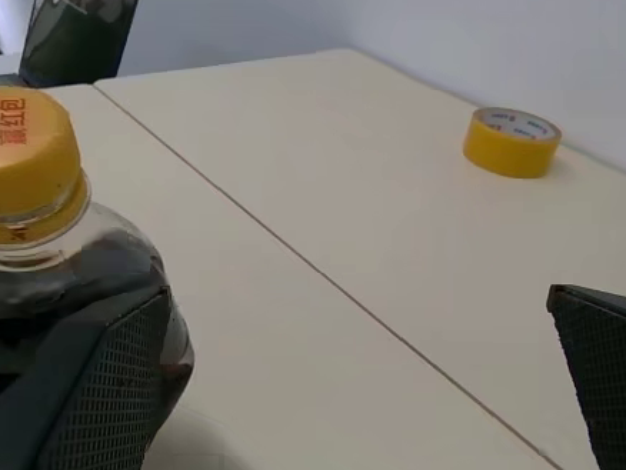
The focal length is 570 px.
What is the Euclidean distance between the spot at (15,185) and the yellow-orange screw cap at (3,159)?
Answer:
0.5 cm
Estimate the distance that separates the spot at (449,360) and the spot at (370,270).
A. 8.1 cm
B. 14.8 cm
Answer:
A. 8.1 cm
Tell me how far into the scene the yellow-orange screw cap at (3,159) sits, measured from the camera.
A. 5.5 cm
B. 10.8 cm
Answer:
B. 10.8 cm
